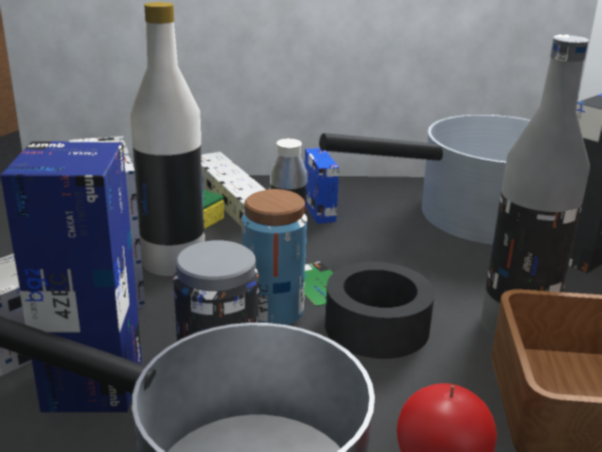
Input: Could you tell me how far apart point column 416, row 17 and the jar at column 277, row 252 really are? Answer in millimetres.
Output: 712 millimetres
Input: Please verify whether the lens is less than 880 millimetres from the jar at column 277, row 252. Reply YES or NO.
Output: YES
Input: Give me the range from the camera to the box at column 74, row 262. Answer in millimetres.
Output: 558 millimetres
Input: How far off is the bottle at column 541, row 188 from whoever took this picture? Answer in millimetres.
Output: 659 millimetres
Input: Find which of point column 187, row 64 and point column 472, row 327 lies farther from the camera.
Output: Point column 187, row 64
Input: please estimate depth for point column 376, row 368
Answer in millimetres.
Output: 690 millimetres
